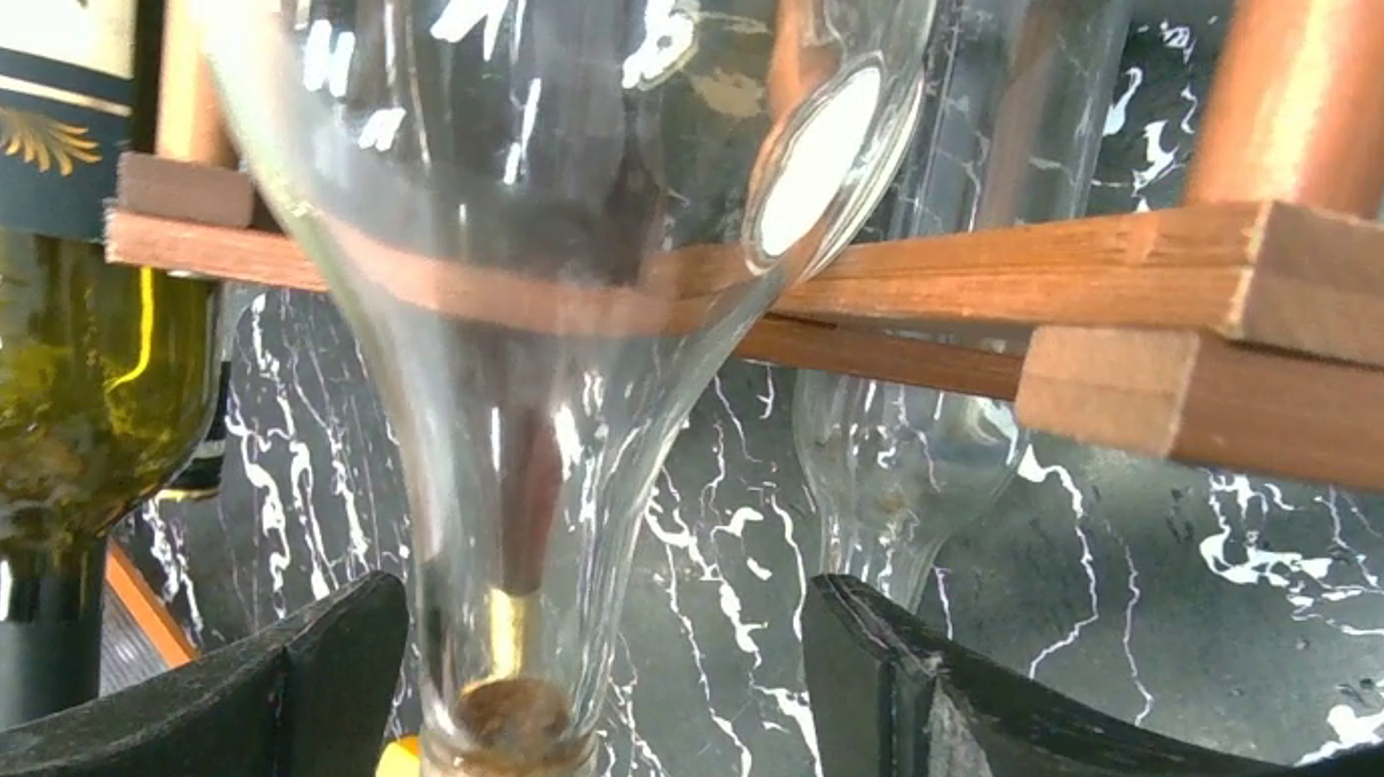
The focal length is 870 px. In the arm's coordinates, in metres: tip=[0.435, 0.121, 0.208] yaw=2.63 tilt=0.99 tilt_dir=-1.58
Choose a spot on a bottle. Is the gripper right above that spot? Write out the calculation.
Bottle: at (19, 352)
Going straight down, the gripper lands at: (604, 593)
Offset right in the picture ≈ -0.116 m
Offset up in the picture ≈ 0.046 m
Picture right, in the arm's axes = (cos(yaw), sin(yaw)) = (cos(2.63), sin(2.63)) = (-0.872, 0.490)
Picture up, in the arm's axes = (-sin(yaw), cos(yaw)) = (-0.490, -0.872)
Move = offset right × picture right + offset up × picture up = -0.116 × (-0.872, 0.490) + 0.046 × (-0.490, -0.872) = (0.079, -0.097) m
Target = tip + move = (0.435, 0.121) + (0.079, -0.097) = (0.514, 0.024) m
Length of the move = √(0.079² + (-0.097)²) = 0.125 m
Lined up (within 0.02 m)? 0.125 ≥ 0.02, so no
